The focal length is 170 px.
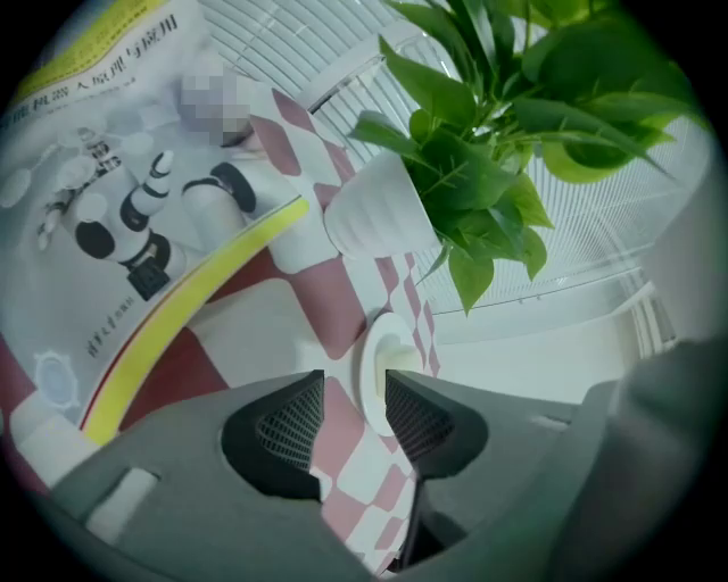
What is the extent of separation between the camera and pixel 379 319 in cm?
19.7

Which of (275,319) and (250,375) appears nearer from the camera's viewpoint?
(250,375)

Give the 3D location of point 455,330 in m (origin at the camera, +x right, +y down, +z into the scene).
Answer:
(0.785, 0.335, 1.322)

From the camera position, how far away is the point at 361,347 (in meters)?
0.17

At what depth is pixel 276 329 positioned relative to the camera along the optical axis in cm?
10.7

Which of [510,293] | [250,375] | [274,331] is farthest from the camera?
[510,293]

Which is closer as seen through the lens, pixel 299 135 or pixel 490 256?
pixel 490 256

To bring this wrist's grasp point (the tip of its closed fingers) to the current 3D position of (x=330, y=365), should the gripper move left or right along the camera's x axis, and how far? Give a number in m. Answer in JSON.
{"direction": "left", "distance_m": 0.035}

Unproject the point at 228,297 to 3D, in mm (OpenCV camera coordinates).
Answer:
(-80, 4, 87)

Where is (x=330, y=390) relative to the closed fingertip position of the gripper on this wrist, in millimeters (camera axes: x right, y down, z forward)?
(-34, 29, 19)

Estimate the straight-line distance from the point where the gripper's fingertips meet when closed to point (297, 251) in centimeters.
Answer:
11.0

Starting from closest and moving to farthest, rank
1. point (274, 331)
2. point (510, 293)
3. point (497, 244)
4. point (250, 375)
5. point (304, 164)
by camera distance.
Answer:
point (250, 375), point (274, 331), point (497, 244), point (304, 164), point (510, 293)

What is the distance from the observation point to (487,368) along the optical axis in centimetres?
160.6

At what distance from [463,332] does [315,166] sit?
5.277 ft

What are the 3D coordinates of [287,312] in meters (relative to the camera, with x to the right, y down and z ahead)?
(-0.054, 0.015, 0.116)

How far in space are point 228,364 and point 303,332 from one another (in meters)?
0.06

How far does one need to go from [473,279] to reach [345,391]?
17.2 centimetres

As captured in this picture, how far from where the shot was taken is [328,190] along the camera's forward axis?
0.19 meters

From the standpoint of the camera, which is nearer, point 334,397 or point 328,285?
point 334,397

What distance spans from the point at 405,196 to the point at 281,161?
13.3 cm

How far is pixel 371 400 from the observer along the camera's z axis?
0.15 meters

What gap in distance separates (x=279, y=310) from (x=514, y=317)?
57.33 inches

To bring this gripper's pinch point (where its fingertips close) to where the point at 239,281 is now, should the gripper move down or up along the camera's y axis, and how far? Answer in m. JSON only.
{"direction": "up", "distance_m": 0.059}

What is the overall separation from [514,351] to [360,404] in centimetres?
221.8

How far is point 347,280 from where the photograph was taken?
0.18 m

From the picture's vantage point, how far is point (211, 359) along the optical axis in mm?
71

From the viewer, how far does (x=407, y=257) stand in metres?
0.39
